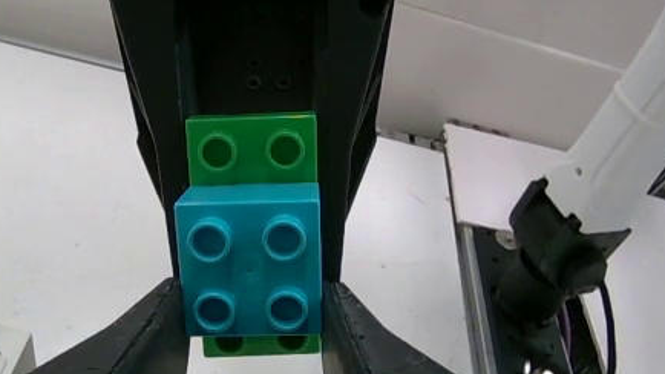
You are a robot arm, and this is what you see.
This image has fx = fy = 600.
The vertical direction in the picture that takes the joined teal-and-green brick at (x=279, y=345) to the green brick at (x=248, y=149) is up.
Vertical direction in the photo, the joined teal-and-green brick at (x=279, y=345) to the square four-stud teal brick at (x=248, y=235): up.
